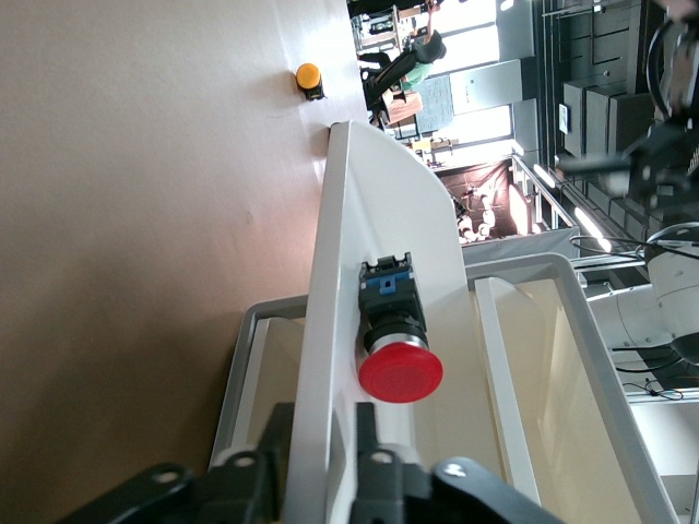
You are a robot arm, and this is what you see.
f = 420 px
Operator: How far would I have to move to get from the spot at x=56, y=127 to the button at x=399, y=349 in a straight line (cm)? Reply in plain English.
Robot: The straight-line distance between the spot at x=56, y=127 and the button at x=399, y=349 is 21.5 centimeters.
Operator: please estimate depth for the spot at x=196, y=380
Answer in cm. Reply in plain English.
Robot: In camera coordinates, the spot at x=196, y=380 has a depth of 31.3 centimeters.
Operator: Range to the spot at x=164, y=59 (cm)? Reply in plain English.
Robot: The estimated depth of the spot at x=164, y=59 from the camera is 32.8 centimeters.
